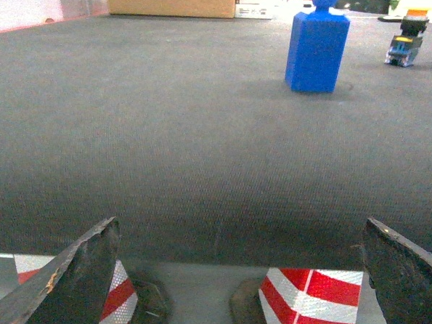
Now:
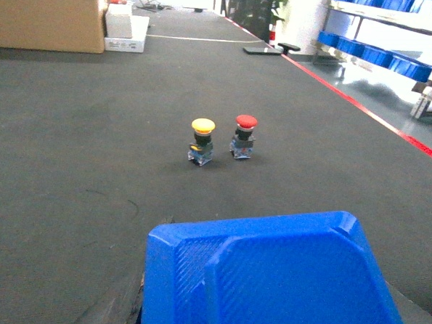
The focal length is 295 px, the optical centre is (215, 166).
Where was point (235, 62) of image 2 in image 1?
[375, 25]
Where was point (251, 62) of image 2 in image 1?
[393, 26]
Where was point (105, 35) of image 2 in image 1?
[236, 1]
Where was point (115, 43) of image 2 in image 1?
[245, 9]
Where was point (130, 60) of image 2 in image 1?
[262, 21]
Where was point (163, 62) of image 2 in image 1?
hidden
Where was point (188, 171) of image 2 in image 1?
[389, 68]
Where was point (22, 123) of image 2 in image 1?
[183, 41]
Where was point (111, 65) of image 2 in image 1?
[246, 23]
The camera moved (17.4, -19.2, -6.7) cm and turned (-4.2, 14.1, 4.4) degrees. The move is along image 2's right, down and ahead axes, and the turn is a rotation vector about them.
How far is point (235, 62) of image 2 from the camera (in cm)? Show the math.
Match in image 1: (375, 25)
Lens distortion: small
Without the rotation = (375, 25) rotated by (4.2, -14.1, -4.4) degrees = (284, 3)
Disparity in y = 3 - 62 = -59 px
Pixels from centre = 3 - 166 = -163 px
Depth = (focal length × move down - pixels from centre × move ahead) / disparity = (295 × (-19.2) - (-163) × (-6.7)) / (-59) = (-5664 - 1092.1) / (-59) = -6756.1 / (-59) = 114.5 cm
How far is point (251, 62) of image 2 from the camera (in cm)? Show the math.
Match in image 1: (393, 26)
Lens distortion: small
Without the rotation = (393, 26) rotated by (4.2, -14.1, -4.4) degrees = (299, 5)
Disparity in y = 5 - 62 = -57 px
Pixels from centre = 5 - 166 = -161 px
Depth = (focal length × move down - pixels from centre × move ahead) / disparity = (295 × (-19.2) - (-161) × (-6.7)) / (-57) = (-5664 - 1078.7) / (-57) = -6742.7 / (-57) = 118.3 cm
